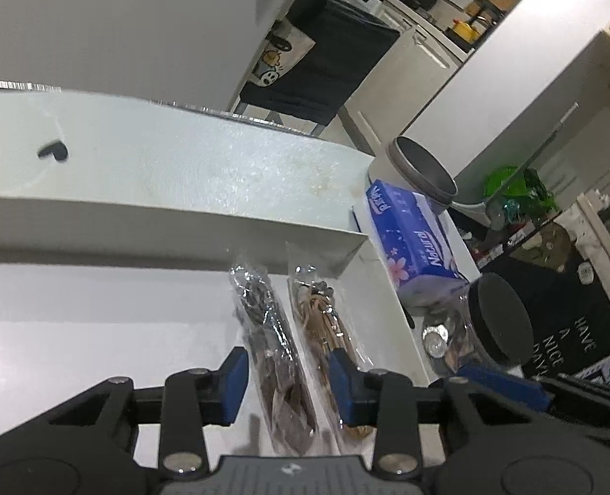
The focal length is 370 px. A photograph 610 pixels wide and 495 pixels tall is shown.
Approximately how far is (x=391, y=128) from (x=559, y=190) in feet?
3.294

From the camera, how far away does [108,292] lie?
0.680ft

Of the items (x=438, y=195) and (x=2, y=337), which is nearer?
(x=2, y=337)

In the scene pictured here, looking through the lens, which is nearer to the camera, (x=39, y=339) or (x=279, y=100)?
(x=39, y=339)

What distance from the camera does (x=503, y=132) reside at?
136.8 centimetres

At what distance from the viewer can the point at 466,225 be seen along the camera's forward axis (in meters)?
1.604

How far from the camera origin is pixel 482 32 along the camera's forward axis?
1.535 meters

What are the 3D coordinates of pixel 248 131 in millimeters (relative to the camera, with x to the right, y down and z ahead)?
(-62, -130, 392)

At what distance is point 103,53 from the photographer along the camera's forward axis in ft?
2.473

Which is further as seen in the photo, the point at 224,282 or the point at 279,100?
the point at 279,100

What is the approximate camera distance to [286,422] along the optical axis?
197 mm

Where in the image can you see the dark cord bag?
(277, 355)

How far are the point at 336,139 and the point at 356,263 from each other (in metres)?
1.959

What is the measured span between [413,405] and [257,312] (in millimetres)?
161

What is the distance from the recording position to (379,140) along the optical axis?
6.678 ft

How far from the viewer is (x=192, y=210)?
0.219 meters

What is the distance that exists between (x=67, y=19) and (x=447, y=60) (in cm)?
169.4

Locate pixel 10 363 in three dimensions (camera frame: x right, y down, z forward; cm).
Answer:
(-16.6, 6.2, 14.7)
